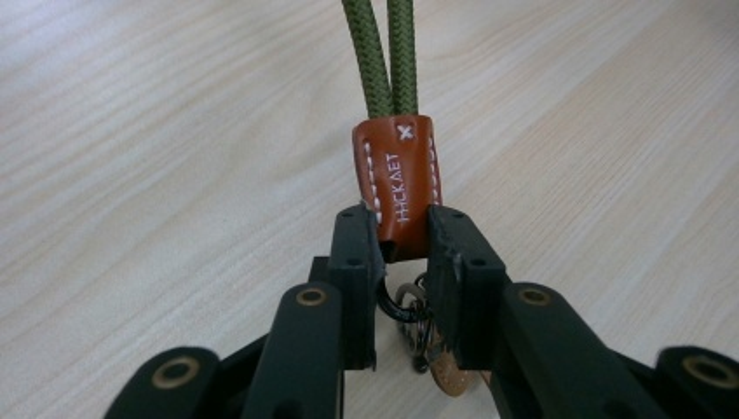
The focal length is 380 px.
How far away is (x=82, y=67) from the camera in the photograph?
0.164 metres

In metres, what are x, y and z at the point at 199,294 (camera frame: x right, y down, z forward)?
(-0.063, 0.031, 0.140)

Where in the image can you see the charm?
(448,377)

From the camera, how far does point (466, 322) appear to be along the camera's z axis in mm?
76

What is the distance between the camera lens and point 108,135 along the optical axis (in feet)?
0.509

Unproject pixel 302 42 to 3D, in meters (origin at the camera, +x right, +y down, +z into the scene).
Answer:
(-0.032, -0.080, 0.181)

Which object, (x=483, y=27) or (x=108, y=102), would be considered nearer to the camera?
(x=108, y=102)

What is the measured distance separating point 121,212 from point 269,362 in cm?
12.5

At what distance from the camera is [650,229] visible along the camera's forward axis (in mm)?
170

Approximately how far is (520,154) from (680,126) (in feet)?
0.304

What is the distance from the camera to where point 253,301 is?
14.1cm

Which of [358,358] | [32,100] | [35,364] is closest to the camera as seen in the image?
[358,358]

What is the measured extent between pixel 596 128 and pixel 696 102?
2.55 inches

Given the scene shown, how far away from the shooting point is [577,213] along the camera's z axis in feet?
0.554

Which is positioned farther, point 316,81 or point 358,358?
point 316,81

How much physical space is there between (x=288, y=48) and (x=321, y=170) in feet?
0.214

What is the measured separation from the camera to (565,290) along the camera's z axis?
15.6 centimetres

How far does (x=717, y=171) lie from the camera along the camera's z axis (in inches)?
7.31
